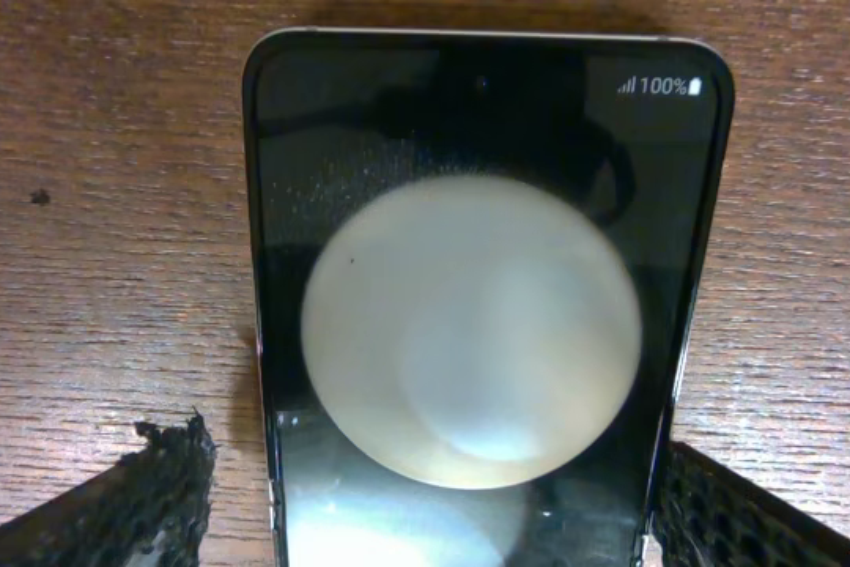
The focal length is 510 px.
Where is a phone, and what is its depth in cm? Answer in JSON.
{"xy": [587, 117], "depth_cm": 7.1}
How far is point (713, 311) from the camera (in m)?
0.089
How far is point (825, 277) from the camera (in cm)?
8.6
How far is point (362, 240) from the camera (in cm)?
7.6
